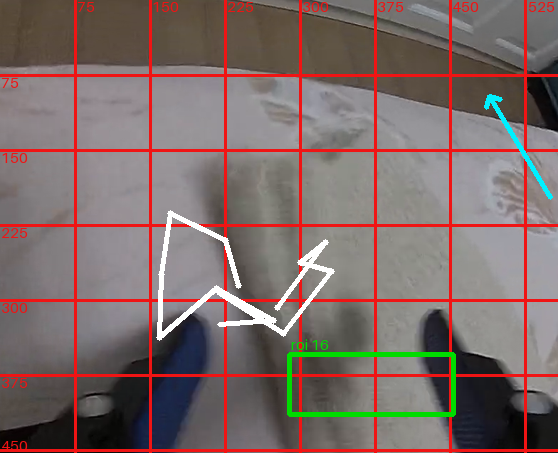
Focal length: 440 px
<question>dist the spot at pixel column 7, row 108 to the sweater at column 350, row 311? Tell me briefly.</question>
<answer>Around 134 millimeters.</answer>
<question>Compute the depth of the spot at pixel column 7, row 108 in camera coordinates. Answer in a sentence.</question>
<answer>The spot at pixel column 7, row 108 sits about 119 millimeters away.</answer>
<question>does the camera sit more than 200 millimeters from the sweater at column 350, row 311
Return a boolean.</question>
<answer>False</answer>
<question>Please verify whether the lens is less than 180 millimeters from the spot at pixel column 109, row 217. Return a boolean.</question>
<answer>True</answer>
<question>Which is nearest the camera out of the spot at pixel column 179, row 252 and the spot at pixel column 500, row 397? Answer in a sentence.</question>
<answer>That's the spot at pixel column 500, row 397.</answer>
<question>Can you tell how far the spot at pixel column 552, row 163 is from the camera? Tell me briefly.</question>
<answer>Maybe 281 millimeters.</answer>
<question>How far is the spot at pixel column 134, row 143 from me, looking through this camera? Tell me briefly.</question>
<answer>Roughly 135 millimeters from the viewpoint.</answer>
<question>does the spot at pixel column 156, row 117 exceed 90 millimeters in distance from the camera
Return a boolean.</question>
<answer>True</answer>
